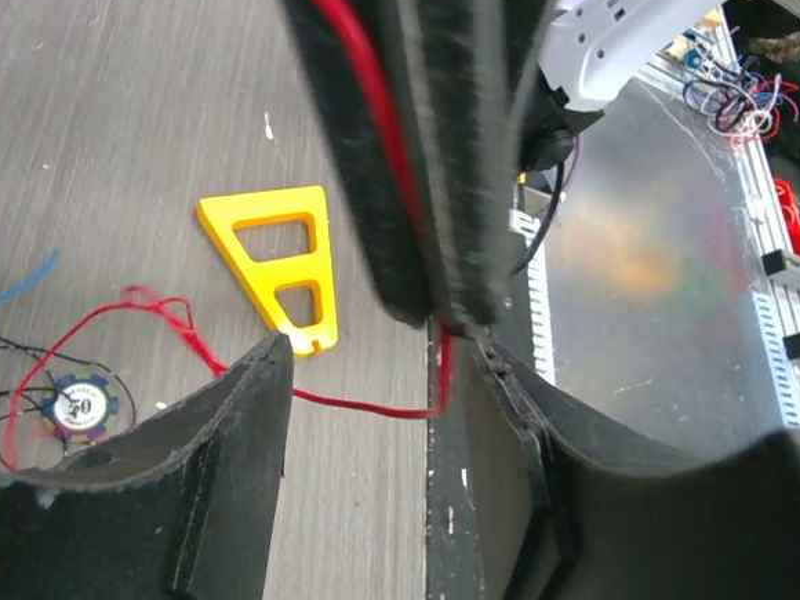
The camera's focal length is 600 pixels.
If the robot picked up the yellow triangle, it would carry it to the poker chip by moving it to the left in the frame.
Considering only the image's vertical axis, the way the poker chip lies from the yellow triangle is down.
